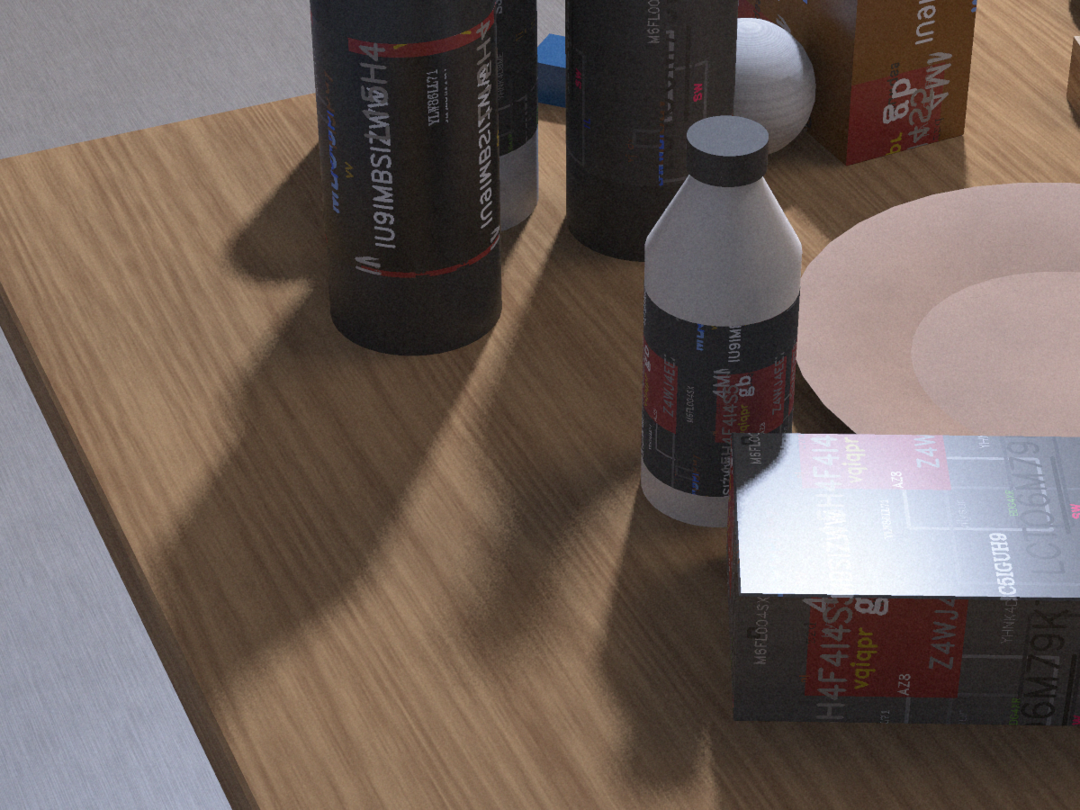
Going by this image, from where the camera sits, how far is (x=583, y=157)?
45.64 inches

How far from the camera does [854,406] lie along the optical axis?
1053mm

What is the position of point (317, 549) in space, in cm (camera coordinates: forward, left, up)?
(100.6, 8.7, -5.6)

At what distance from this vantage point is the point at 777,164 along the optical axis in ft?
4.084

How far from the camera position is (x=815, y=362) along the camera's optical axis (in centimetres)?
107.7

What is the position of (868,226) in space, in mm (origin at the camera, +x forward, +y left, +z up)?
(1162, -147, 80)

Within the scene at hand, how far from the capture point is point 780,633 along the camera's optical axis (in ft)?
2.950

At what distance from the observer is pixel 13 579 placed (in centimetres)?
227.3

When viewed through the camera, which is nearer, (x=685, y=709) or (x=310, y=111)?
(x=685, y=709)

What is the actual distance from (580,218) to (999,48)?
0.947 ft

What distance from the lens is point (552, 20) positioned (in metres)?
3.134

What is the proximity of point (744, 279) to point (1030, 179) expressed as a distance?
327mm

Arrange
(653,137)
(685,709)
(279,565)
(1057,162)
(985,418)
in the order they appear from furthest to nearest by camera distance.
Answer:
(1057,162) → (653,137) → (985,418) → (279,565) → (685,709)

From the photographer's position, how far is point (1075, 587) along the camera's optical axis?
35.09 inches

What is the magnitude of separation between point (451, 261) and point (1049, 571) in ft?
1.022

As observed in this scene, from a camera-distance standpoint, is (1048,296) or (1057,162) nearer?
(1048,296)

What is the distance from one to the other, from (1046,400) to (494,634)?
0.881 feet

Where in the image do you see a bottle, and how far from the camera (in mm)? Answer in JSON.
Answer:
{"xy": [716, 321], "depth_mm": 960}
